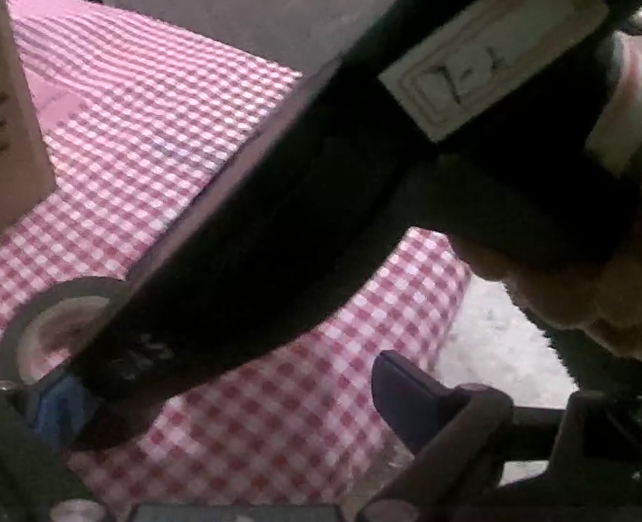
depth check: the spot at x=244, y=61 vs the spot at x=108, y=2, which is farther the spot at x=108, y=2
How far from the spot at x=244, y=61 is the spot at x=140, y=44? ~3.1 in
Which one is deeper in the image, the spot at x=392, y=367 or the spot at x=140, y=44? the spot at x=140, y=44
Could you estimate how much farther the spot at x=116, y=69 is from the camera than the spot at x=380, y=327? ~4.4 in
Tell me how far it is between the spot at x=116, y=69 and the spot at x=380, y=327. ~9.4 in
Depth of the spot at x=93, y=83 from the viewer? ~11.8 in
